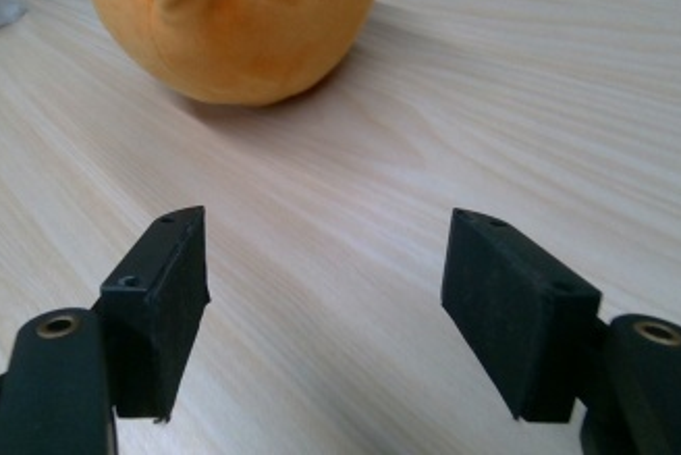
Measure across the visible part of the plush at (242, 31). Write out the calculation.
Real span ≈ 11.0 cm
Opposite edges: (111, 31), (358, 31)
Span in pixels = 358 − 111 = 247 px
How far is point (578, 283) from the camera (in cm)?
7.0
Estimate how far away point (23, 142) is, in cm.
26.1
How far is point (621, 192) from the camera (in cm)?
16.6
